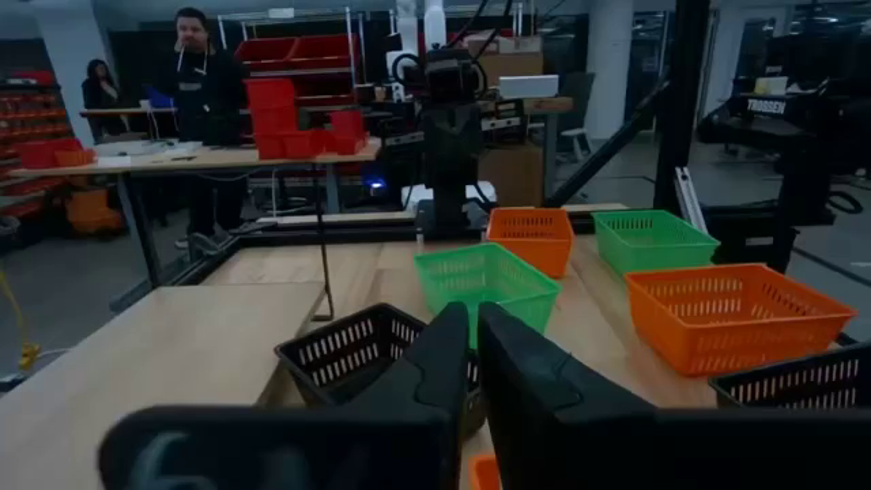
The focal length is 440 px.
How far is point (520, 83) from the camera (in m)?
2.220
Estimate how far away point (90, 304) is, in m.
2.535
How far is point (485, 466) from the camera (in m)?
0.236
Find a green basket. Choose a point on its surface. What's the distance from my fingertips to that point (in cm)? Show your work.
Where the fingertips would meet: pixel (479, 326), depth ≈ 11.0 cm
Green basket: pixel (477, 274), depth ≈ 55.6 cm
Ahead = object depth - fingertip depth = 55.6 - 11.0 = 44.6 cm
Right of the fingertips ≈ 3.8 cm
Down from the fingertips ≈ 1.3 cm
Distance = sqrt(ahead^2 + right^2 + down^2) = sqrt(44.6^2 + 3.8^2 + 1.3^2) = 44.8 cm
